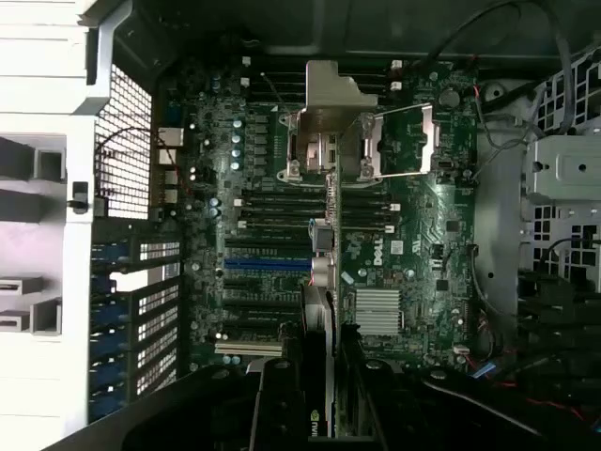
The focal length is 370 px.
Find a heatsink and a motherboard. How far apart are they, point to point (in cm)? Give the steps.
Heatsink: at (378, 311), depth ≈ 35.4 cm
Motherboard: at (413, 244), depth ≈ 35.6 cm
Gap in the image plane ≈ 7.2 cm
Depth gap = 35.6 - 35.4 = 0.2 cm
Distance = sqrt(gap in the image plane^2 + depth gap^2) = sqrt(7.2^2 + 0.2^2) = 7.2 cm
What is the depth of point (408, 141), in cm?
35.8
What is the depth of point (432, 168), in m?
0.309
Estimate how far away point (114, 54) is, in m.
0.239
